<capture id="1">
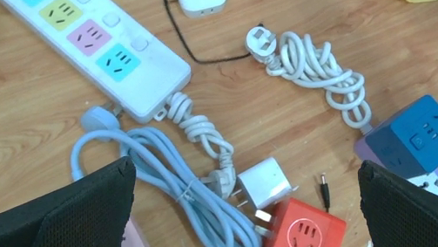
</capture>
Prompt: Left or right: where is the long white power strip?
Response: left

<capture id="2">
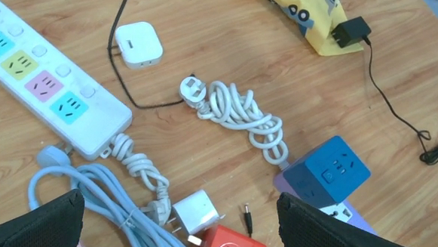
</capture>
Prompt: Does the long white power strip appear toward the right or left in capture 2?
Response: left

